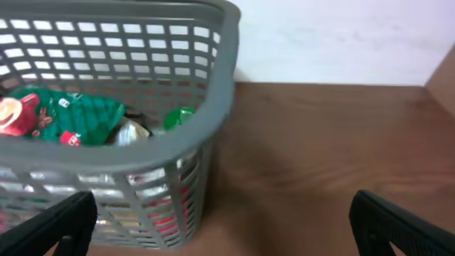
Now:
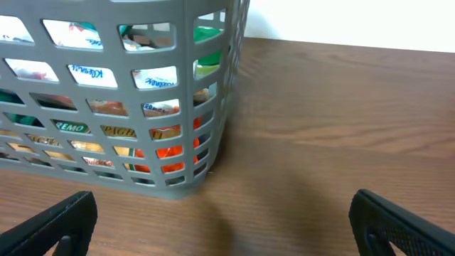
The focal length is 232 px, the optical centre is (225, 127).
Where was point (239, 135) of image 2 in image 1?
[220, 187]
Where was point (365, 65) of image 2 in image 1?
[324, 106]
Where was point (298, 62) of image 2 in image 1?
[269, 106]
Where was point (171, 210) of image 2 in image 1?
out of view
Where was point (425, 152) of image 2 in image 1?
[360, 191]
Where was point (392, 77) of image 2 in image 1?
[345, 118]
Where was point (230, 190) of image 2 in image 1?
[214, 237]
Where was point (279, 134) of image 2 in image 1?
[251, 183]
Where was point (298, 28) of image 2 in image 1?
[268, 72]
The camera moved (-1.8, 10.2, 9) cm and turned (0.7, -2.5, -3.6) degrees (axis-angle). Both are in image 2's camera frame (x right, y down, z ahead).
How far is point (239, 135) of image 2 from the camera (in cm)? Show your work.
Match in image 1: (220, 187)
Lens distortion: small
With the camera's turn undone = (220, 187) rotated by (-0.7, 2.5, 3.6) degrees = (226, 190)
Parallax in y = 190 - 135 = 55 px
Pixels from centre = 190 - 127 = 63 px
Depth = (focal length * move down - pixels from centre * move ahead) / parallax = (232 * 10.2 - 63 * 9) / 55 = (2366.4 - 567) / 55 = 1799.4 / 55 = 32.7 cm
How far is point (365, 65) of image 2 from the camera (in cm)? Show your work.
Match in image 1: (324, 106)
Lens distortion: small
With the camera's turn undone = (324, 106) rotated by (-0.7, 2.5, 3.6) degrees = (337, 115)
Parallax in y = 115 - 65 = 50 px
Pixels from centre = 115 - 127 = -12 px
Depth = (focal length * move down - pixels from centre * move ahead) / parallax = (232 * 10.2 - (-12) * 9) / 50 = (2366.4 - (-108)) / 50 = 2474.4 / 50 = 49.5 cm
